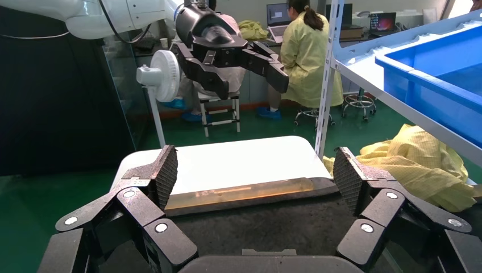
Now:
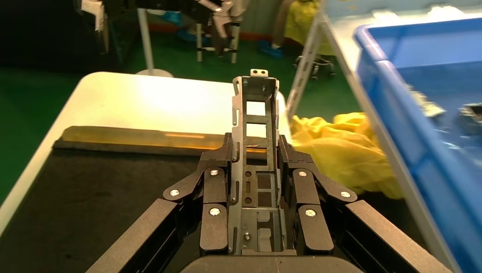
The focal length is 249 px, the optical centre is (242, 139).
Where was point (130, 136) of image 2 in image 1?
[181, 199]
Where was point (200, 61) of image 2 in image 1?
[208, 136]
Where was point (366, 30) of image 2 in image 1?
[385, 55]
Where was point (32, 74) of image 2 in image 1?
[53, 178]
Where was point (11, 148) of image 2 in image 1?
[34, 256]
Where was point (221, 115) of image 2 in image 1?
[259, 166]
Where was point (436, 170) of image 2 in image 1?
out of view
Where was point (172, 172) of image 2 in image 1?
[231, 225]
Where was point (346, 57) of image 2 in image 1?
[371, 82]
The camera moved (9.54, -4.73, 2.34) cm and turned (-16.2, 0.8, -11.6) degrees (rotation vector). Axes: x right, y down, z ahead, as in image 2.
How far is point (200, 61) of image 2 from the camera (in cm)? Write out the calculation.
In image 1: (208, 136)
Lens distortion: small
With the camera's turn undone = (208, 136) rotated by (16.2, -0.8, 11.6) degrees = (211, 56)
Parallax in x = 211 - 200 = 11 px
Pixels from centre = 211 - 242 = -31 px
Depth = (focal length * move right - pixels from centre * move ahead) / parallax = (249 * 9.54 - (-31) * 2.34) / 11 = (2375.46 - (-72.54)) / 11 = 2448 / 11 = 222.5 cm
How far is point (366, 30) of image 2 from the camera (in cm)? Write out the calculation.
In image 1: (385, 55)
Lens distortion: small
With the camera's turn undone = (385, 55) rotated by (16.2, -0.8, 11.6) degrees = (422, 4)
Parallax in x = 422 - 366 = 56 px
Pixels from centre = 422 - 242 = 180 px
Depth = (focal length * move right - pixels from centre * move ahead) / parallax = (249 * 9.54 - 180 * 2.34) / 56 = (2375.46 - 421.2) / 56 = 1954.26 / 56 = 34.9 cm
